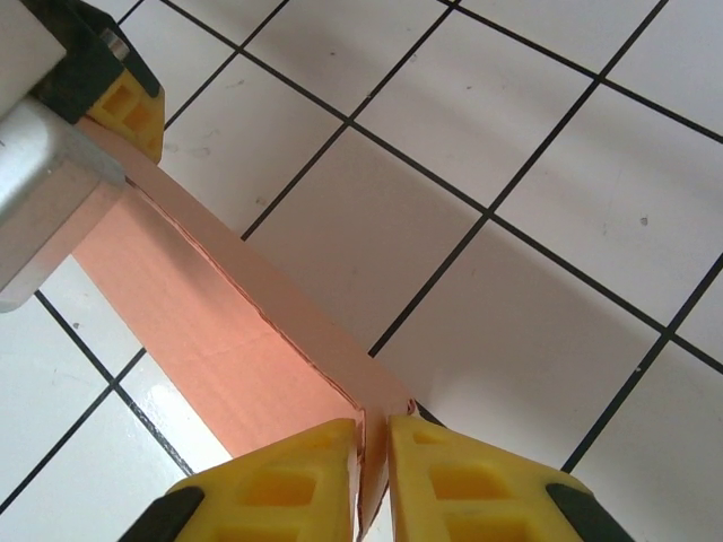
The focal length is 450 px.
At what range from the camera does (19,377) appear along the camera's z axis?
255 mm

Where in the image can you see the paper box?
(215, 339)

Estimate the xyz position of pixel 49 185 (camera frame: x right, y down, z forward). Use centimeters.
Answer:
(-5.6, -1.6, 7.9)

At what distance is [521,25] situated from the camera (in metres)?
0.262

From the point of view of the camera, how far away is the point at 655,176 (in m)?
0.223

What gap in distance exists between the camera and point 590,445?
19.6 cm

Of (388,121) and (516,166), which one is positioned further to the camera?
(388,121)

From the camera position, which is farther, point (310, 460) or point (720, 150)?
point (720, 150)

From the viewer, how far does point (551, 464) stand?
19.7cm

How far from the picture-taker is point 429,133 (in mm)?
253

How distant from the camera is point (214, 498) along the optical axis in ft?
0.201

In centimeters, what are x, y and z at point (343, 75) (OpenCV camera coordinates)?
(-1.1, -12.4, 27.5)

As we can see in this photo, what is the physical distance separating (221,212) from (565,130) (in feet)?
0.649

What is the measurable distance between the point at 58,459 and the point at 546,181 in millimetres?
299

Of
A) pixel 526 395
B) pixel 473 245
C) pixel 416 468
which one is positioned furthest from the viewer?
pixel 473 245

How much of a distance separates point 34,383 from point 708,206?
0.371 m

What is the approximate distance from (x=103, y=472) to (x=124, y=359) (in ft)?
0.192

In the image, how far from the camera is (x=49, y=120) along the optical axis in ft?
0.247
